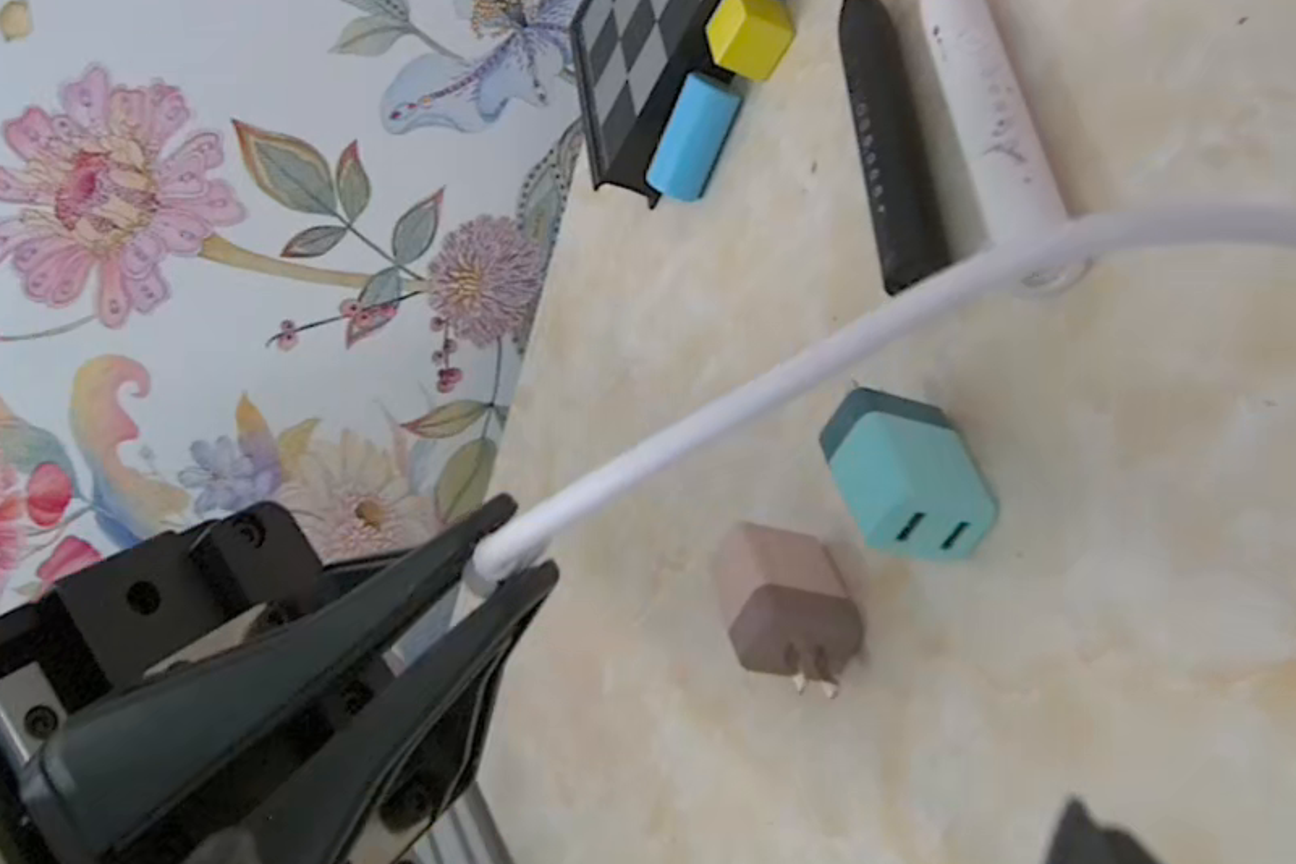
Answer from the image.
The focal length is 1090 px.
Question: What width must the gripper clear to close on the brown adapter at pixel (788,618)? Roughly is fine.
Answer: It's about 5 cm across.

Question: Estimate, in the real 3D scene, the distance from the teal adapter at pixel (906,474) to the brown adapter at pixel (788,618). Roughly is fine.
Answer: Approximately 7 cm.

